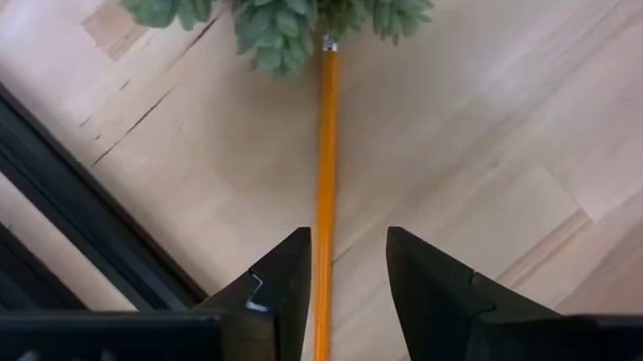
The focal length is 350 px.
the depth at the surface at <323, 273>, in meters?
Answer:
Maybe 0.158 m.
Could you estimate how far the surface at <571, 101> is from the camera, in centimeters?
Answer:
It's 15.0 cm away.
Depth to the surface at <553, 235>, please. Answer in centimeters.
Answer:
Close to 15.5 cm.
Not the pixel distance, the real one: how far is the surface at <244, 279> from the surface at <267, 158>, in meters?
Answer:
Just about 0.097 m.
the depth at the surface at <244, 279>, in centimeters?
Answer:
The surface at <244, 279> sits about 6.9 cm away.
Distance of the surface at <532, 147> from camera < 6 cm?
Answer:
Nope
